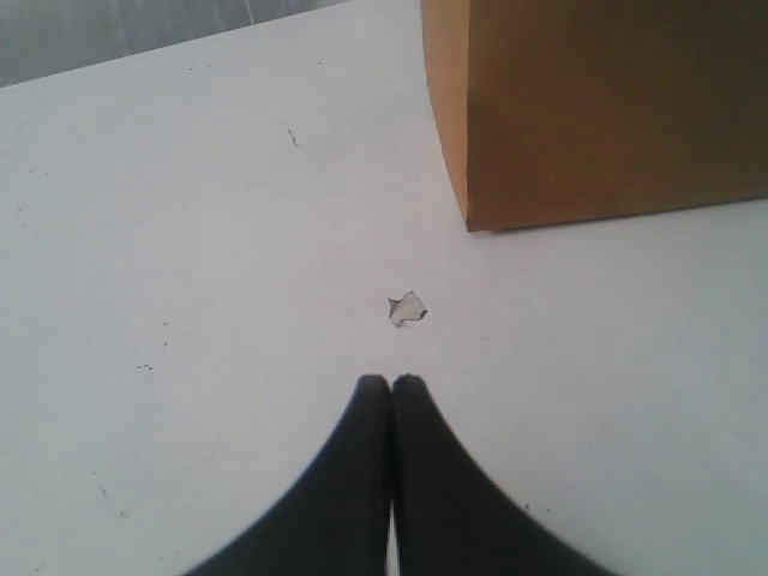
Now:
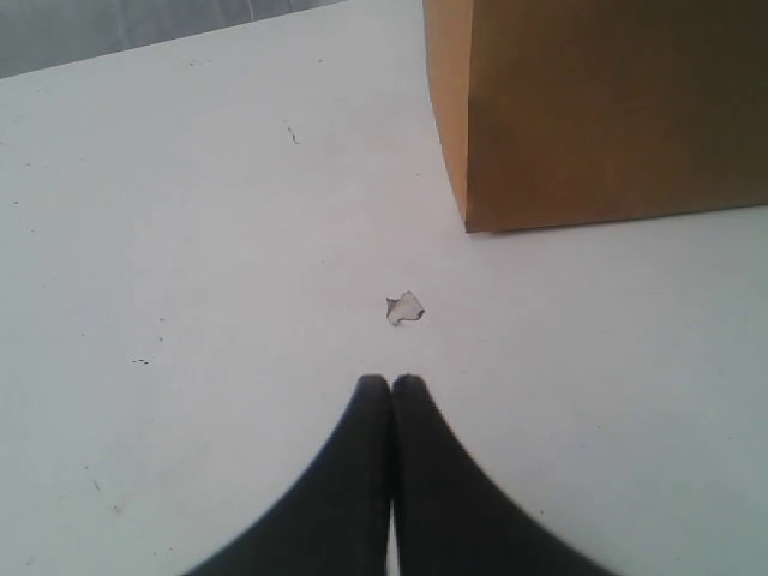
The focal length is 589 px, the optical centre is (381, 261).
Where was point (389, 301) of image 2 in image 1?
[391, 302]
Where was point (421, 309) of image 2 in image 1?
[424, 308]
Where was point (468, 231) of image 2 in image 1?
[470, 229]
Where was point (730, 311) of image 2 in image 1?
[733, 306]
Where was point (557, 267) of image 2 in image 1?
[559, 264]
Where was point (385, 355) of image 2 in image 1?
[388, 356]
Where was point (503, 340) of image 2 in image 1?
[506, 338]
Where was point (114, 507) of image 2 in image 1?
[120, 511]
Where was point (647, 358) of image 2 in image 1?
[651, 354]
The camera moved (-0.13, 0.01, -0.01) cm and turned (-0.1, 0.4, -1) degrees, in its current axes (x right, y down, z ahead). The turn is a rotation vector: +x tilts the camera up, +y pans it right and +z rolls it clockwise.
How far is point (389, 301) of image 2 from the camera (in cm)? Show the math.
Match in image 1: (391, 302)
Lens distortion: small
Corrected for the turn = (391, 302) rotated by (0.1, -0.4, 1) degrees = (386, 301)
Parallax in x = 386 - 389 = -3 px, too small to triangulate
Estimated depth ~ 34.6 cm
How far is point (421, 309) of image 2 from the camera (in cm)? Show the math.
Match in image 1: (424, 308)
Lens distortion: small
Corrected for the turn = (424, 308) rotated by (0.1, -0.4, 1) degrees = (419, 308)
Parallax in x = 419 - 421 = -2 px, too small to triangulate
Estimated depth ~ 33.7 cm
